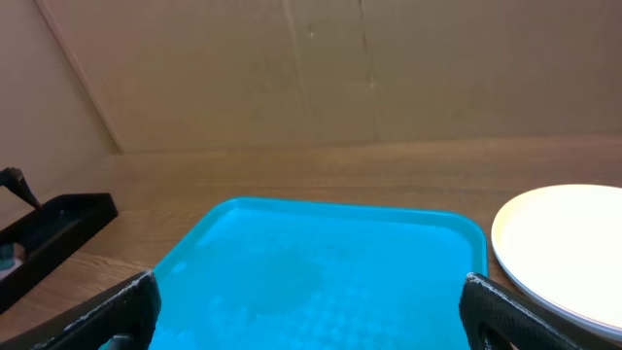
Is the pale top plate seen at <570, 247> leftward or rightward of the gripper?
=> Right
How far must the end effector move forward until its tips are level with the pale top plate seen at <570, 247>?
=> Around 7.7 inches
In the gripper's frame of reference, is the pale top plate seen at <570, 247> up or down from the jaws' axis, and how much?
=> Down: 5.3 inches
